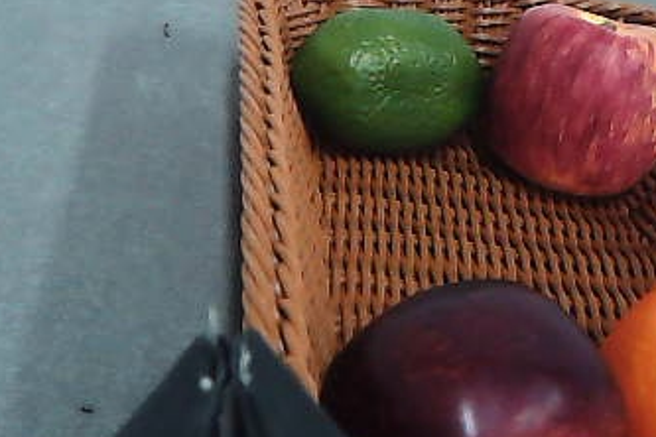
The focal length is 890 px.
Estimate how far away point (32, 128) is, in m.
0.372
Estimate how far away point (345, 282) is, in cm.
30.1
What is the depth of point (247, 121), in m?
0.280
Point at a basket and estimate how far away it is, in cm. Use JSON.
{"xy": [349, 233], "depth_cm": 32.3}
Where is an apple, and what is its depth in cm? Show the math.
Location: (590, 87)
Opposite edges: (562, 192), (606, 18)
Span in the image = sqrt((606 - 562)^2 + (192 - 18)^2) = 179 px
Actual span: about 6.7 cm
Distance from the camera = focal length * actual span / span in the image = 890 * 6.7 / 179 = 33.3 cm
